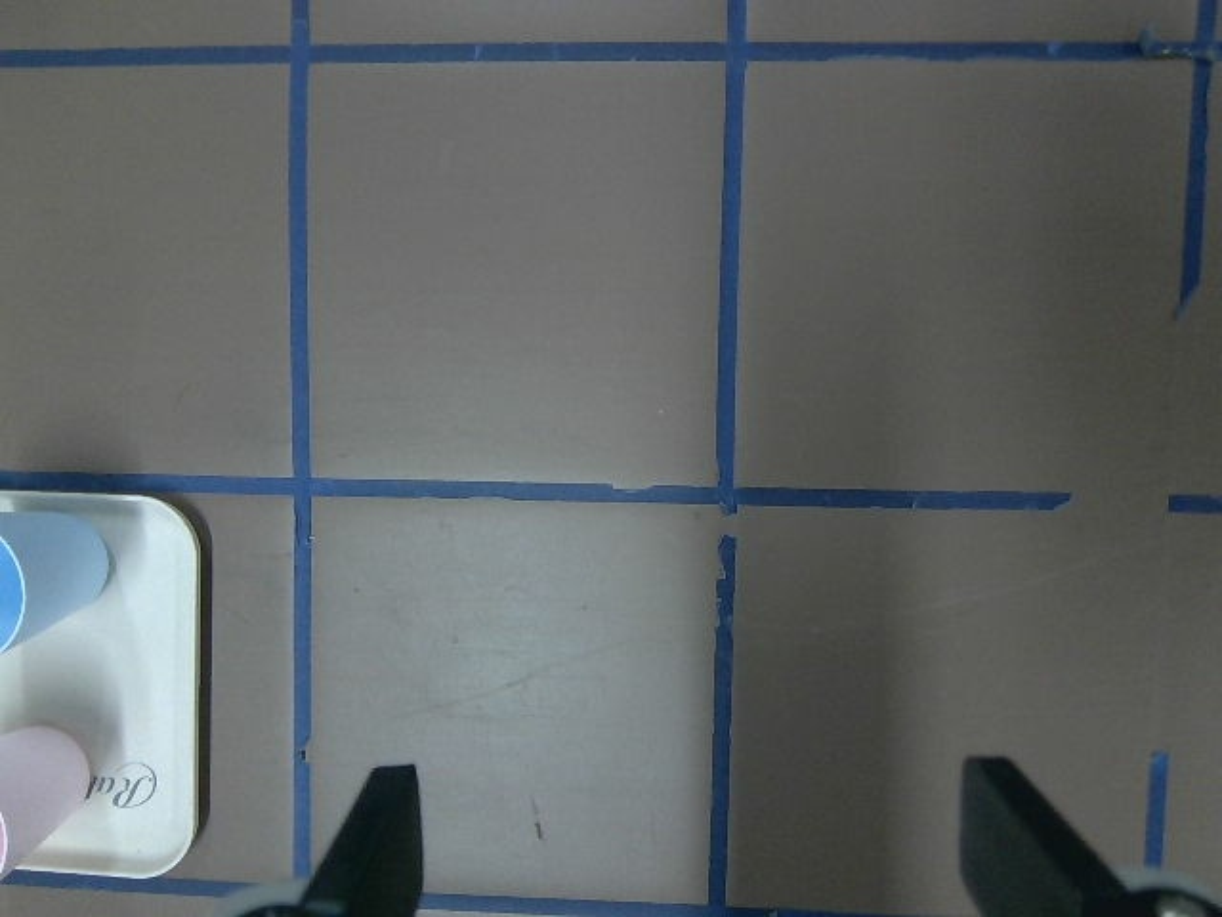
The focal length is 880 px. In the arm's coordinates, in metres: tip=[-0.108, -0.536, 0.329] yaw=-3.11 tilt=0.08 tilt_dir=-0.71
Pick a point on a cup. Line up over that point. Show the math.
Cup: at (52, 554)
Spot straight below the gripper: (673, 532)
Error right in the image ≈ -0.321 m
Error up in the image ≈ -0.004 m
Image right, in the arm's axes = (cos(yaw), sin(yaw)) = (cos(-3.11), sin(-3.11)) = (-1.000, -0.032)
Image up, in the arm's axes = (-sin(yaw), cos(yaw)) = (0.032, -1.000)
Move = error right × image right + error up × image up = -0.321 × (-1.000, -0.032) + (-0.004) × (0.032, -1.000) = (0.321, 0.014) m
Goal = tip + move = (-0.108, -0.536) + (0.321, 0.014) = (0.213, -0.522) m
Distance to move = √(0.321² + 0.014²) = 0.321 m
Lined up before moving (within 0.02 m)? 0.321 ≥ 0.02, so no
